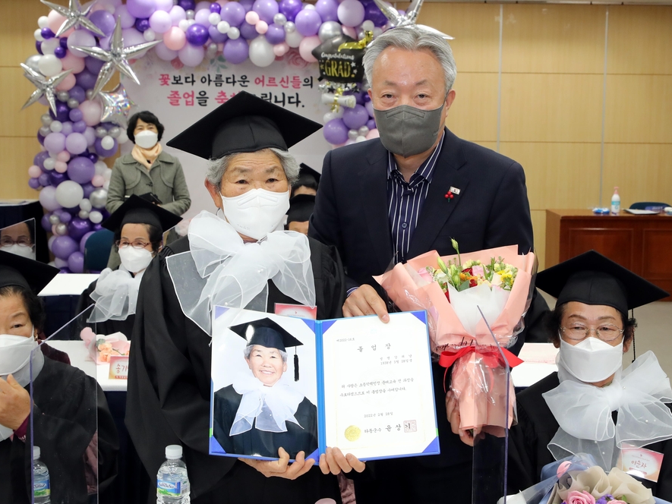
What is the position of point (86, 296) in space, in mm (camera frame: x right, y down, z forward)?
(-1561, 278, 4224)

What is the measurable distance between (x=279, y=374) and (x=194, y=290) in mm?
358

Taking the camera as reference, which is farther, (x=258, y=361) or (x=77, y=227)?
(x=77, y=227)

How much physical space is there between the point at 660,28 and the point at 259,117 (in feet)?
30.1

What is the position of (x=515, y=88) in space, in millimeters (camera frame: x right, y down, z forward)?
(2494, -2270, 9558)

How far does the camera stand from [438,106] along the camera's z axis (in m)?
2.27

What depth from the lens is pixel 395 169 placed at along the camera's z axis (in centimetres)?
242

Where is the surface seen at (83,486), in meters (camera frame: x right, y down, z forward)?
(-0.68, 0.63, 1.81)

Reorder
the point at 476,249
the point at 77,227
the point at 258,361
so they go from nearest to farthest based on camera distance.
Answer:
the point at 258,361
the point at 476,249
the point at 77,227

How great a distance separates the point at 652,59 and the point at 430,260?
9001 mm

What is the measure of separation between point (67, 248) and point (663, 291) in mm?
6962

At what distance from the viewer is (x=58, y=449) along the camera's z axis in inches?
66.1

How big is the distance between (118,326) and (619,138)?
314 inches

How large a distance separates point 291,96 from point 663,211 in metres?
4.95

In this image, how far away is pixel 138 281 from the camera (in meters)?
4.13

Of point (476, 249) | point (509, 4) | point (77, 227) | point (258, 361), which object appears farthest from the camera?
point (509, 4)

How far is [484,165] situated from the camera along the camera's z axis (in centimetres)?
236

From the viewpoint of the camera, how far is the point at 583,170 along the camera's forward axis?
9737 millimetres

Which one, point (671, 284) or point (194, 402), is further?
point (671, 284)

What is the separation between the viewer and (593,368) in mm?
2398

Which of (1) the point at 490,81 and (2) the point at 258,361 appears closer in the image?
(2) the point at 258,361

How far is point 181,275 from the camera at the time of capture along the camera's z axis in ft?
6.32

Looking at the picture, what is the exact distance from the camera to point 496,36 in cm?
942
